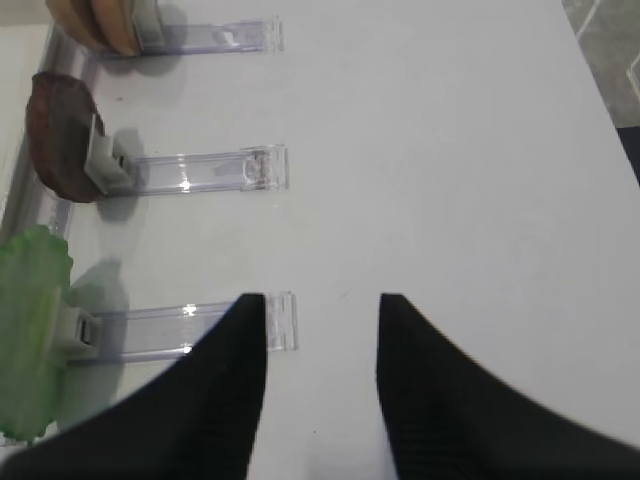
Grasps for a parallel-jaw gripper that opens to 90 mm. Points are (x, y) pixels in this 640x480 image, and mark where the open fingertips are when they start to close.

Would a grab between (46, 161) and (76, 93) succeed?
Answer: No

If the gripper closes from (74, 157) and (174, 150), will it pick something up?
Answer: No

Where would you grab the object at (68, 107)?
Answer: [[10, 133], [114, 116]]

